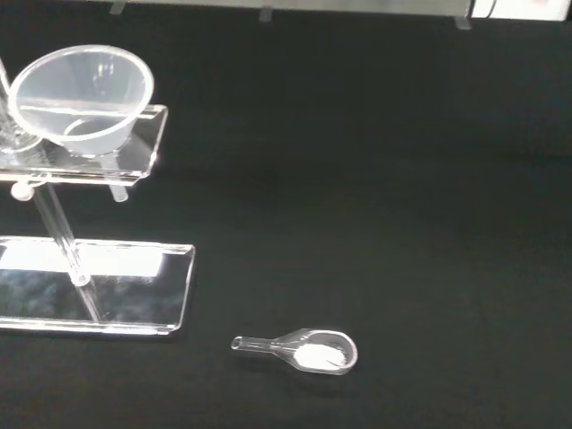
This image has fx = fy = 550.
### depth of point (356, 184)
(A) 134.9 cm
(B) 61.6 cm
B

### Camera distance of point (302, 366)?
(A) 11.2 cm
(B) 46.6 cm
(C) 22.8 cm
B

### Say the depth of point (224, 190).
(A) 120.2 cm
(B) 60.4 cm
B

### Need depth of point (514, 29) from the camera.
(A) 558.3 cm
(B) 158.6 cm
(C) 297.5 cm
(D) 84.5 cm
D

